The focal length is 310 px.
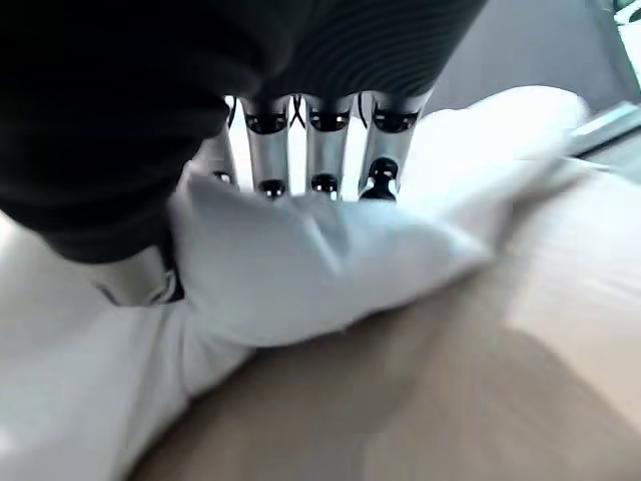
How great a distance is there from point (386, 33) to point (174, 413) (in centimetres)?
15.4

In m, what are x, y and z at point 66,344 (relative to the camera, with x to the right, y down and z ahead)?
(-0.092, 0.032, 0.118)

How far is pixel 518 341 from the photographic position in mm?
139

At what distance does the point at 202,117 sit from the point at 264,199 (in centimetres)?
5.9

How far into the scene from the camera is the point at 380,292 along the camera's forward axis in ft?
0.406

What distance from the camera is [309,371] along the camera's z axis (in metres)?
0.165

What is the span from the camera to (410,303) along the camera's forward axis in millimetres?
173

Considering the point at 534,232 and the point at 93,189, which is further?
the point at 534,232

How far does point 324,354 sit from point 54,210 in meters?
0.135

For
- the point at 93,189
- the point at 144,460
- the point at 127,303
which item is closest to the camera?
the point at 93,189

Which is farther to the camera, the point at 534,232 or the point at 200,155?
the point at 534,232

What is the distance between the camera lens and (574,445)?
0.108m

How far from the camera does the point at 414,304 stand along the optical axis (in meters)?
0.172

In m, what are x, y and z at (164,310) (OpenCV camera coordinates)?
(-0.059, 0.020, 0.124)

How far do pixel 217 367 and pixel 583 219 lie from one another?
0.661 ft

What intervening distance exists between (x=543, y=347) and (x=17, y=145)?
0.585 ft

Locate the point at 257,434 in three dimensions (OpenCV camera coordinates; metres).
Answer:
(-0.026, 0.082, 0.146)

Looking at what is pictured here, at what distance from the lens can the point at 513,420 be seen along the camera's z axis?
120 millimetres

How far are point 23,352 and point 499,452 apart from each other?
19.0 cm

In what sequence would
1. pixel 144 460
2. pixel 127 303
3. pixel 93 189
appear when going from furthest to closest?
pixel 144 460 > pixel 127 303 > pixel 93 189

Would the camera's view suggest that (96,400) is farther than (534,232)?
No

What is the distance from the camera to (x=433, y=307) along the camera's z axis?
0.547 ft

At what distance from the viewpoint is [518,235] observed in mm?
179
